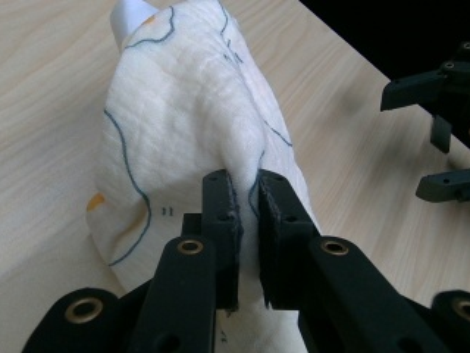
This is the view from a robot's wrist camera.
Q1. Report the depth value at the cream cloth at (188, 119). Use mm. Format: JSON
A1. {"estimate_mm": 113}

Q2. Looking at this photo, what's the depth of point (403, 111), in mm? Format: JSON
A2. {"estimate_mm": 327}

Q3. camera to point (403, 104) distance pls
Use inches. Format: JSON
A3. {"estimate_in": 9.8}

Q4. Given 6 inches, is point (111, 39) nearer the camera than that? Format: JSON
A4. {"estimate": false}

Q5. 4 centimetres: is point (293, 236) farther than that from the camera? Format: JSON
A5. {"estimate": true}

